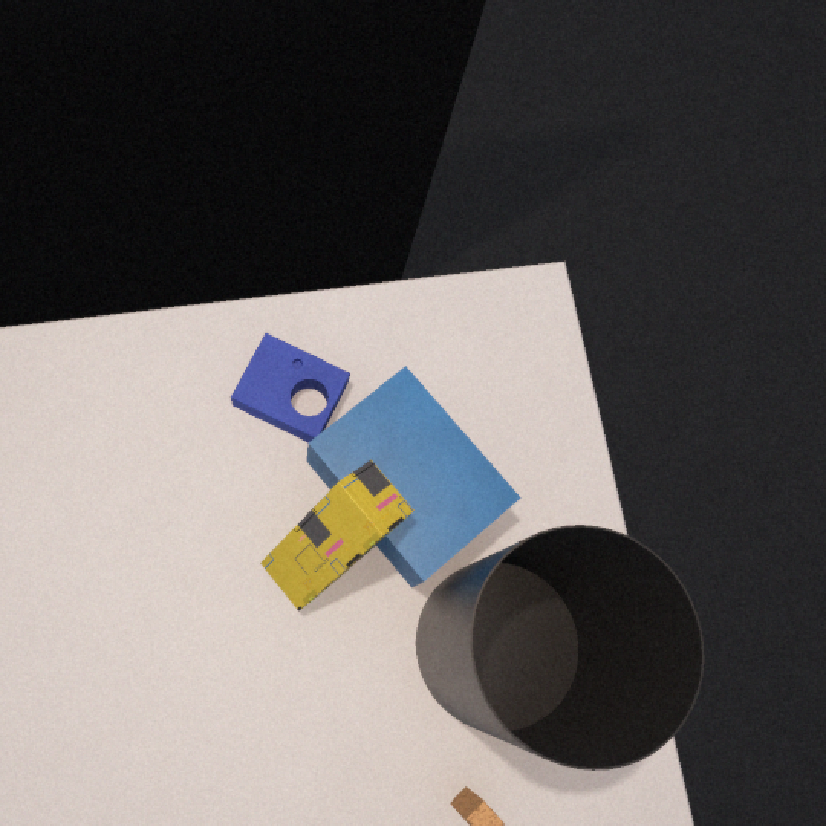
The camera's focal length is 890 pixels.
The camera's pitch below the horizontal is 73°.
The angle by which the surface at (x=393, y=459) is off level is 0°.
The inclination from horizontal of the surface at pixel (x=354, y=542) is 54°.
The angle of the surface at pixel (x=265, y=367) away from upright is 90°.
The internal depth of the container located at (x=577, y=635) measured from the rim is 21cm.
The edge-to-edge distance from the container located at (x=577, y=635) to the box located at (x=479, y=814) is 4cm.
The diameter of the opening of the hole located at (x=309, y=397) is 3cm.
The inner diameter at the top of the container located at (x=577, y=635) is 12cm.
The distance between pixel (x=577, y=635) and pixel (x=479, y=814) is 16cm.
